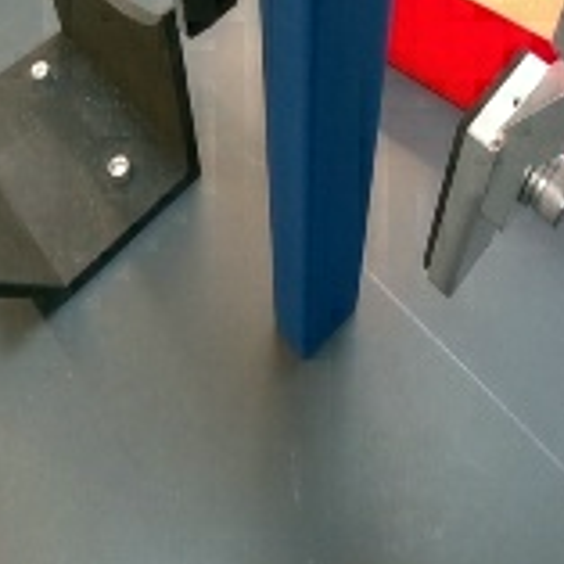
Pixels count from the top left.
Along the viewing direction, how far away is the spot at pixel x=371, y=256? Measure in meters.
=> Approximately 0.256 meters
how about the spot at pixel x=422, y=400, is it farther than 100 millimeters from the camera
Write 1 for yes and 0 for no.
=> 1
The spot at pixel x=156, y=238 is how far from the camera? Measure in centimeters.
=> Approximately 26.3 centimeters
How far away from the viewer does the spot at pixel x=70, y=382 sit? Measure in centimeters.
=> Approximately 23.5 centimeters
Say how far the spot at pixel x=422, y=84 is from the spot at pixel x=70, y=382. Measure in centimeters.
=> Approximately 21.0 centimeters
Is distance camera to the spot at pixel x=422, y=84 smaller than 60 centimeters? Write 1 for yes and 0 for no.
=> 1
